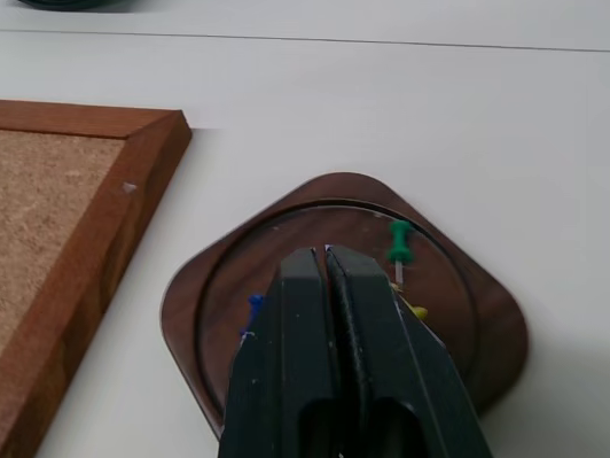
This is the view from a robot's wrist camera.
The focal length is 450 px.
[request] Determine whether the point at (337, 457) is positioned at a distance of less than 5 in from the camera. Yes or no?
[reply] Yes.
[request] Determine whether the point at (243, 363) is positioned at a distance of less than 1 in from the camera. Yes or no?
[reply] No.
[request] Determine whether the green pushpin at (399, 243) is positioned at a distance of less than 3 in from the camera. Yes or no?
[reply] No.
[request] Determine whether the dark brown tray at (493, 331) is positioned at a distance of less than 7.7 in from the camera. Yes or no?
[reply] Yes.
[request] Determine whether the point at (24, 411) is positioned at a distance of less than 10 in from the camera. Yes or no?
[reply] Yes.
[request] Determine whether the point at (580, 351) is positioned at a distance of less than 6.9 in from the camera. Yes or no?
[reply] Yes.
